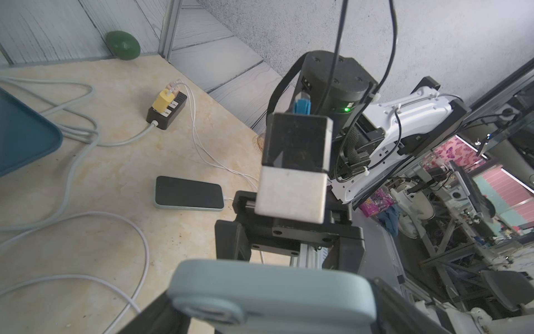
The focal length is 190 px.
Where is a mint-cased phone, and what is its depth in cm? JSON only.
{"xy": [189, 193], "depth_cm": 41.5}
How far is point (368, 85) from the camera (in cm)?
14.4
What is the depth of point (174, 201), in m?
0.385
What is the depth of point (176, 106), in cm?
51.5
